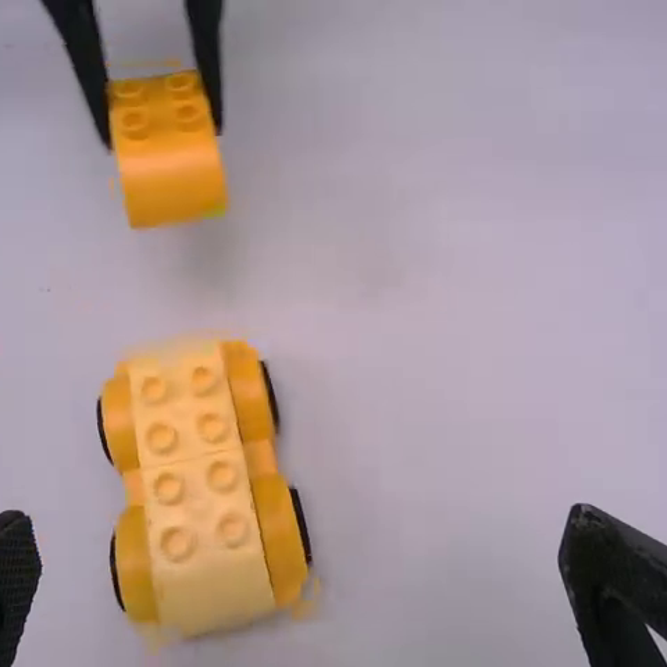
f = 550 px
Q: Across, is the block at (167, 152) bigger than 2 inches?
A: No
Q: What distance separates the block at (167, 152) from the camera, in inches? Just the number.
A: 6.6
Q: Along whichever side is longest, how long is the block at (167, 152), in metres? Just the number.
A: 0.050
